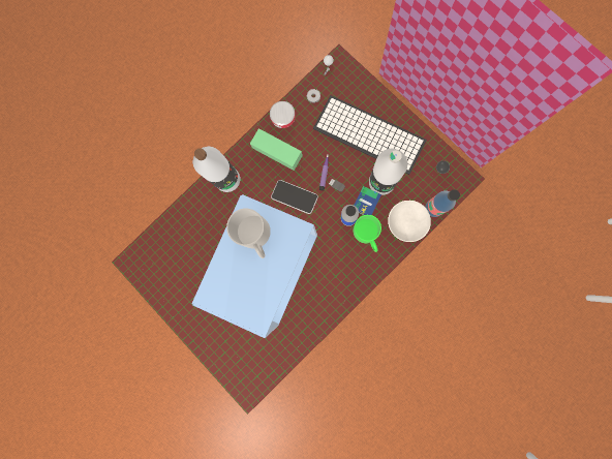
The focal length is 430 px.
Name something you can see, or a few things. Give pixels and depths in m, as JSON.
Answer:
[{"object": "keyboard", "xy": [367, 131], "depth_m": 1.433}, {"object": "phone", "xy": [295, 196], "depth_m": 1.432}, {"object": "mug", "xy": [248, 230], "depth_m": 1.141}, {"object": "bottle", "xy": [216, 169], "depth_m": 1.216}]

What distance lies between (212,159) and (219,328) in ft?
1.842

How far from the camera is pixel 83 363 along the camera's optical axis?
2125 millimetres

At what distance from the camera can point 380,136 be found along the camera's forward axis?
4.695ft

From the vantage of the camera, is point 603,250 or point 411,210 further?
point 603,250

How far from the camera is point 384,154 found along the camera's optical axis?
1.178 m

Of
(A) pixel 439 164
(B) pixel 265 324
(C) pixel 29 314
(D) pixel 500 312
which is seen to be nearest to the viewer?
(B) pixel 265 324

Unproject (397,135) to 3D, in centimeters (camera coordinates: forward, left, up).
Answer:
(142.5, -30.4, 31.1)

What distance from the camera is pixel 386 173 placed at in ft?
3.870

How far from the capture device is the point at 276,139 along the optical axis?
4.634 feet

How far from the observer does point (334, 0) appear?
225.3 cm

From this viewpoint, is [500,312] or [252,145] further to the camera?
[500,312]

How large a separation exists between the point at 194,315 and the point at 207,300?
32.1cm

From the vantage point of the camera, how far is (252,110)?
221.4 centimetres

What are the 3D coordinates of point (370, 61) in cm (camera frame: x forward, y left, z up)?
(220.5, -33.2, 86.4)

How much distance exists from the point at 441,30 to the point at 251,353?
1302mm

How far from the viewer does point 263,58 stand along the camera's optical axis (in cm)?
224.2

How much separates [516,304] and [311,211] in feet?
4.005
